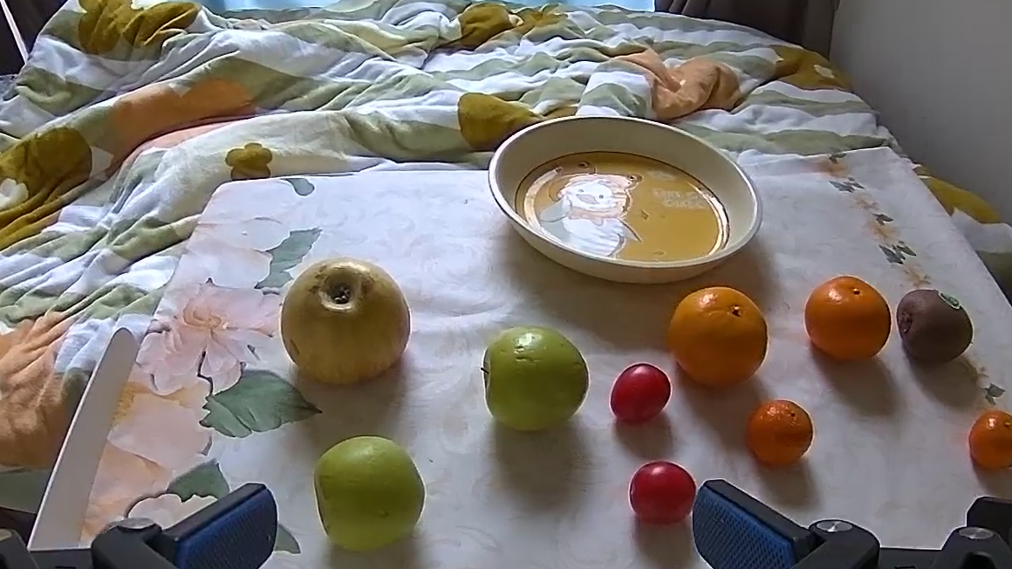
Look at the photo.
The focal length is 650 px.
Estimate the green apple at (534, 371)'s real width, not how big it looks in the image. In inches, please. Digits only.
2.0
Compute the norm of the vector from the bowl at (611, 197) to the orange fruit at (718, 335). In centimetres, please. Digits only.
17.8
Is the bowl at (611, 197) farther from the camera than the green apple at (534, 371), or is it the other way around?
bowl
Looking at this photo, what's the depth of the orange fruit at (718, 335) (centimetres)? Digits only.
33.0
